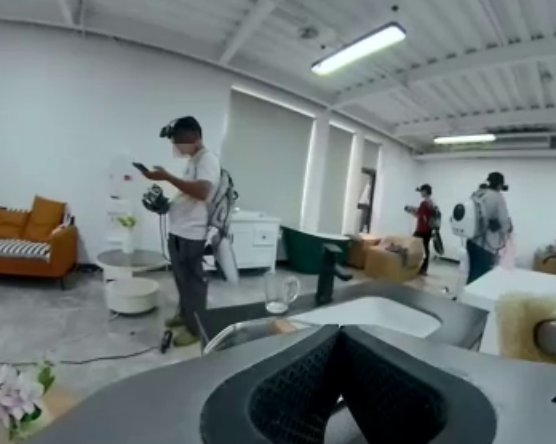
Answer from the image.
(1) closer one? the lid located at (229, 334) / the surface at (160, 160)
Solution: the lid located at (229, 334)
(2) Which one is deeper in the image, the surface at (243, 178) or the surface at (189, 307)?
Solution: the surface at (243, 178)
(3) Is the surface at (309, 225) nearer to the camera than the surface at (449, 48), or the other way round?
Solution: the surface at (449, 48)
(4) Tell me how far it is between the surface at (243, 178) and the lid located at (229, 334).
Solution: 305 centimetres
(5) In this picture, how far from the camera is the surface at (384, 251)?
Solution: 326 centimetres
